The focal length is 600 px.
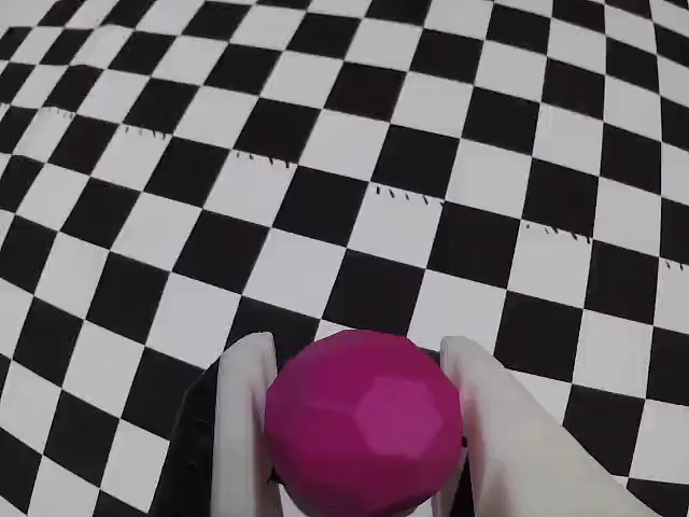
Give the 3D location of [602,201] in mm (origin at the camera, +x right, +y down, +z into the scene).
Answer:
(58, -14, 151)

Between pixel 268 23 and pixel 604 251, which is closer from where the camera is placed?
pixel 604 251

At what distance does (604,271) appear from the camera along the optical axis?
142mm

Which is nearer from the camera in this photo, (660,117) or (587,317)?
(587,317)

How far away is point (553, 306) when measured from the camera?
0.454 feet

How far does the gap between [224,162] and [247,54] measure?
0.137 ft

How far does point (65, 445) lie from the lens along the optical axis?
0.395ft

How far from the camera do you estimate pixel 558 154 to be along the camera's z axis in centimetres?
15.7

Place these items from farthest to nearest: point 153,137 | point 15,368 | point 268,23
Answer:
point 268,23 → point 153,137 → point 15,368

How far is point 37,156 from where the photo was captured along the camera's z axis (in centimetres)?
15.5

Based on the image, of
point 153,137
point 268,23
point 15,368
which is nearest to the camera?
point 15,368

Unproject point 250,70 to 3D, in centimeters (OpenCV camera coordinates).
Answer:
(-4.2, -5.6, 16.9)

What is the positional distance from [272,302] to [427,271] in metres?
0.038

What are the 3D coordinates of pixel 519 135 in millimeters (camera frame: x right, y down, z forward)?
(37, -33, 160)

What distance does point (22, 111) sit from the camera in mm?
165

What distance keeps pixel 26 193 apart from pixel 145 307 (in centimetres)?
6.2

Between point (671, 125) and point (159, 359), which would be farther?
point (671, 125)

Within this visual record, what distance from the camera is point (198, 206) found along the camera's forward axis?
14.9 centimetres

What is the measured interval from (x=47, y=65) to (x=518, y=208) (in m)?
0.173

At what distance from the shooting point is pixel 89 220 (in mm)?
146

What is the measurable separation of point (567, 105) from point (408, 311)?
0.081m

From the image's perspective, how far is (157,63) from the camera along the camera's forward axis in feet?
0.562

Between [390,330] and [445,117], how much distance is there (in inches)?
2.49
